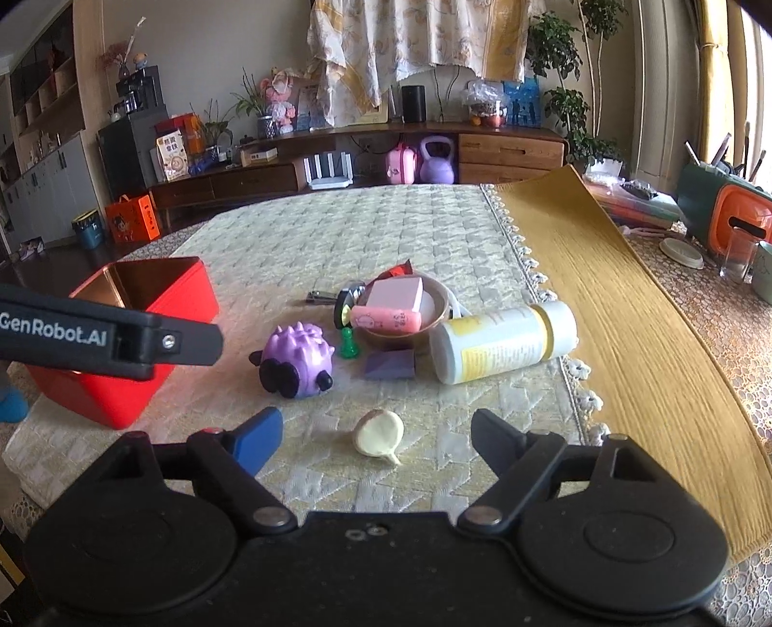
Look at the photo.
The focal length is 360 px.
From the camera's view, does putting your hand on the right side of the spiky toy and pushing move the spiky toy toward the bottle at pixel (x=502, y=345)?
No
If you listed the objects in the order a Hebrew reader scans a line, which comes first, the spiky toy or the bottle at pixel (x=502, y=345)?
The bottle
